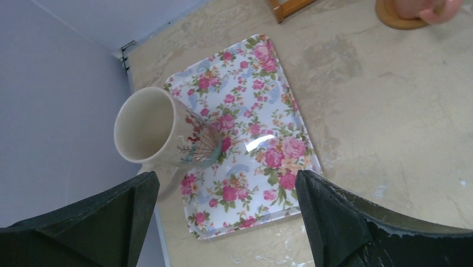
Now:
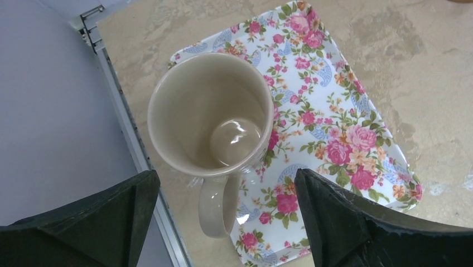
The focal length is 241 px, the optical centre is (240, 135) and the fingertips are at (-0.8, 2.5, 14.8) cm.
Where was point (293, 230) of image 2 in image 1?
[230, 214]
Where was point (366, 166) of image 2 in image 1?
[293, 170]
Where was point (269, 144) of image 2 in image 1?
[223, 147]
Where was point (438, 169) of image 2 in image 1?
[354, 178]
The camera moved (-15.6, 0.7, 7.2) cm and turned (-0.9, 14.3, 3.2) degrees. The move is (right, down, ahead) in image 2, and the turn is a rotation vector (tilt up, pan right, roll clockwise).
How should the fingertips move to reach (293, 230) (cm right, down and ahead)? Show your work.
Match in image 1: (230, 214)
Lens distortion: small
Without the rotation = (230, 214) rotated by (0.9, -14.3, -3.2) degrees = (173, 215)
Parallax in x = 173 - 293 = -120 px
Pixels from centre = 173 - 240 = -67 px
Depth = (focal length * move right - pixels from centre * move ahead) / parallax = (241 * (-15.6) - (-67) * 7.2) / (-120) = (-3759.6 - (-482.4)) / (-120) = -3277.2 / (-120) = 27.3 cm
Right of the camera ≈ 6.1 cm
Down from the camera ≈ 10.9 cm
From the fingertips = (right, down, depth) - fingertips = (6.1, 10.9, 27.3) - (-0.8, 2.5, 14.8) = (6.9, 8.4, 12.5) cm
Would closing now pinch that exact spot? no
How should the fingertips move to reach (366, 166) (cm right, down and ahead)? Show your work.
Match in image 1: (293, 170)
Lens distortion: small
Without the rotation = (293, 170) rotated by (0.9, -14.3, -3.2) degrees = (234, 164)
Parallax in x = 234 - 366 = -132 px
Pixels from centre = 234 - 240 = -6 px
Depth = (focal length * move right - pixels from centre * move ahead) / parallax = (241 * (-15.6) - (-6) * 7.2) / (-132) = (-3759.6 - (-43.2)) / (-132) = -3716.4 / (-132) = 28.2 cm
Right of the camera ≈ 15.0 cm
Down from the camera ≈ 3.6 cm
From the fingertips = (right, down, depth) - fingertips = (15.0, 3.6, 28.2) - (-0.8, 2.5, 14.8) = (15.8, 1.1, 13.4) cm
Would closing now pinch that exact spot? no
